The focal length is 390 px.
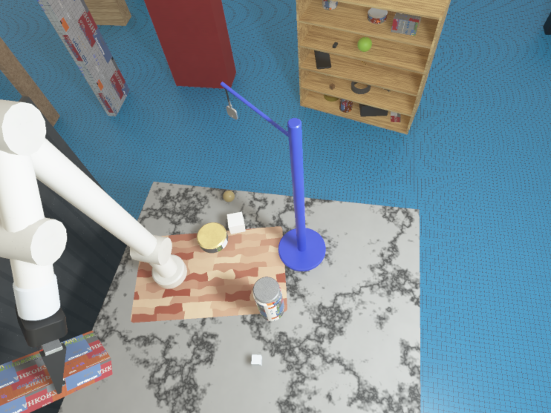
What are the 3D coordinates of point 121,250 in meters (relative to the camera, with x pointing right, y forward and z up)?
(-0.609, 1.549, -0.174)

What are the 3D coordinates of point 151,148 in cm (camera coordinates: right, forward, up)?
(-69.0, 219.3, 32.2)

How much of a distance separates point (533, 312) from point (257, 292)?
128.3 centimetres

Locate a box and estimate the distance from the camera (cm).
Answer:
[34, 382], 62.5 cm

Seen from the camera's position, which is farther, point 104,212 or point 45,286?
point 104,212

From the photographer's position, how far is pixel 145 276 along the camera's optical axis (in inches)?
42.79

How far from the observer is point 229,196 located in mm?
1168

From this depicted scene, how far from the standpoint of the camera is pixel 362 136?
2114 mm

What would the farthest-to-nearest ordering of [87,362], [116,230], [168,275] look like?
[168,275] → [116,230] → [87,362]

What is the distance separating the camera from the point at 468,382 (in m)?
1.445

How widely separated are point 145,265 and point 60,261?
317 mm

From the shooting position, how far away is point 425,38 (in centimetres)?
167.6

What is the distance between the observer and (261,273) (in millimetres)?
1063

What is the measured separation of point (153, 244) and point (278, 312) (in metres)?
0.339

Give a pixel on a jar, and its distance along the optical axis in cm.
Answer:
(269,298), 87.1 cm

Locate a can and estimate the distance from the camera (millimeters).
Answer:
(212, 237), 1094 millimeters

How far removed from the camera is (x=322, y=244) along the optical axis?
1.078m

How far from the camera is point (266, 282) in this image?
89.2cm

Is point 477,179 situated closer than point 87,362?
No

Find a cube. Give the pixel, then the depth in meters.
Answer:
(236,222), 1.104 meters

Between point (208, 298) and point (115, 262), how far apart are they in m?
0.652
